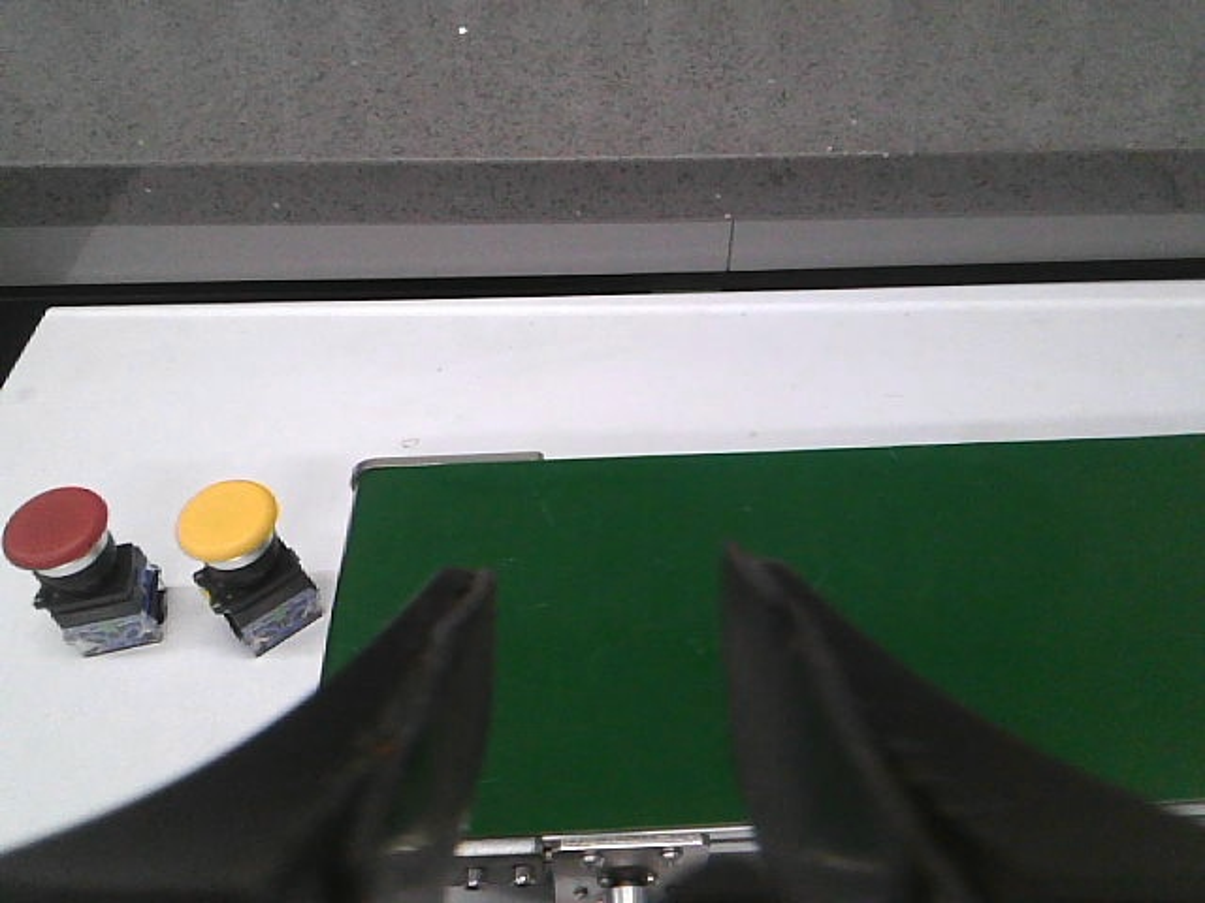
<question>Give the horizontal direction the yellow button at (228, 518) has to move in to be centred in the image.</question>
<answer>Right.</answer>
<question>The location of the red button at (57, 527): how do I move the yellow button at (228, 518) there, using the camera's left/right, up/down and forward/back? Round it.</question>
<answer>6 cm left / 0 cm down / 0 cm back.</answer>
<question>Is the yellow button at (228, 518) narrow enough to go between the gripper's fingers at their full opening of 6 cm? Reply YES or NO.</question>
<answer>YES.</answer>
